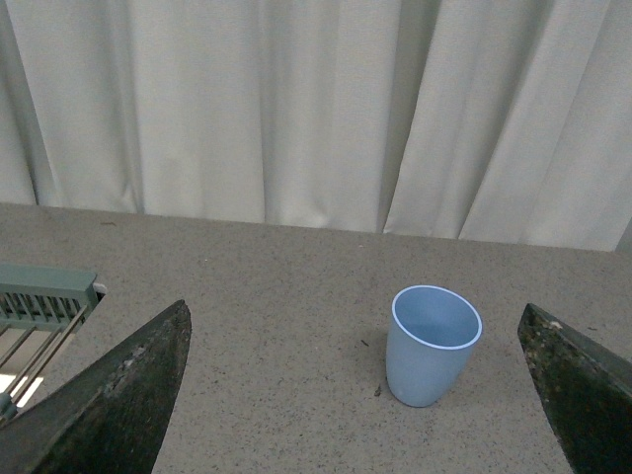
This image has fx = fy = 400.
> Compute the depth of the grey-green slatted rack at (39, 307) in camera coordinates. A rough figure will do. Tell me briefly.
Depth: 49 centimetres.
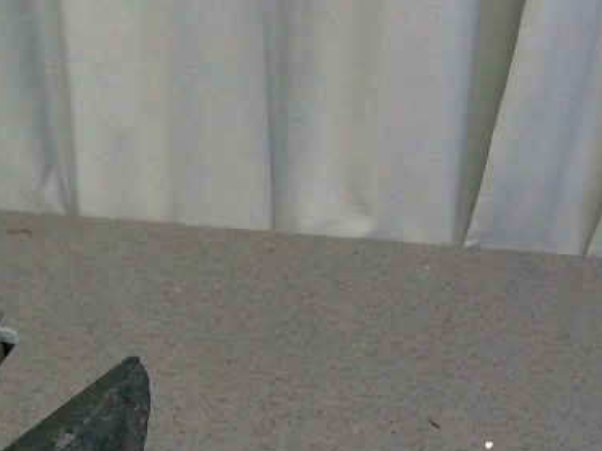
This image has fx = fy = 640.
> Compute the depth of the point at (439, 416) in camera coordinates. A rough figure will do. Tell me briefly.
Depth: 45 centimetres.
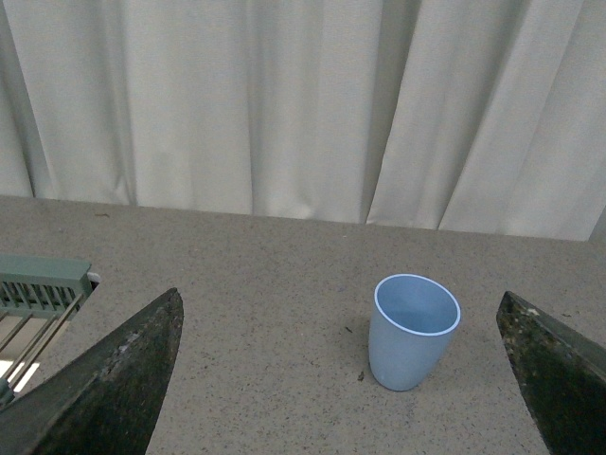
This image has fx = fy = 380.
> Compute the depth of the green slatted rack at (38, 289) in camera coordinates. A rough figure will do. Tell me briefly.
Depth: 49 centimetres.
